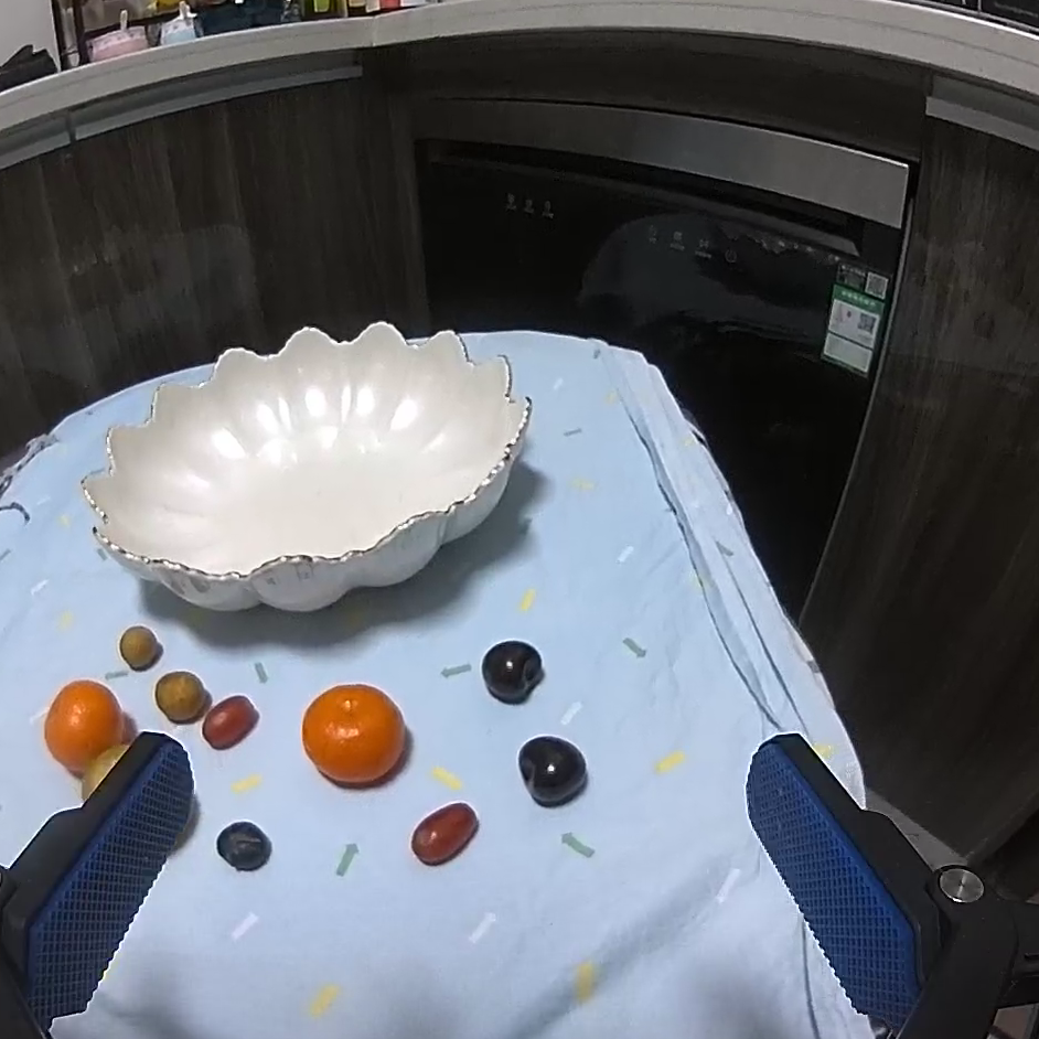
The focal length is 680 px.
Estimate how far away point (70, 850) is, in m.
0.07
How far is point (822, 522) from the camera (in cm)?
55.5
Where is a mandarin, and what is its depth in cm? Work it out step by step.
Pixel: (352, 728)
Edges: (302, 735), (405, 735)
Apparent size = 405 - 302 = 103 px
Real size: about 4.5 cm
Distance = focal length * real size / apparent size = 680 * 4.5 / 103 = 29.7 cm
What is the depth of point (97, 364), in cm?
67.8
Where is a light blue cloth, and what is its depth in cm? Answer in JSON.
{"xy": [603, 1011], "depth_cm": 19.5}
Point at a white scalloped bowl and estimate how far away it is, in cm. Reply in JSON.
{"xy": [297, 479], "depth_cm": 47.4}
